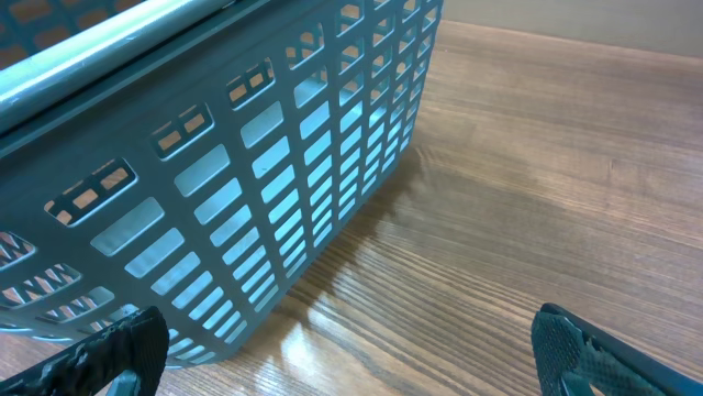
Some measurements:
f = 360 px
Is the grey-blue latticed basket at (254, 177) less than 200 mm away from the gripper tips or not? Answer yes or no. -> Yes.
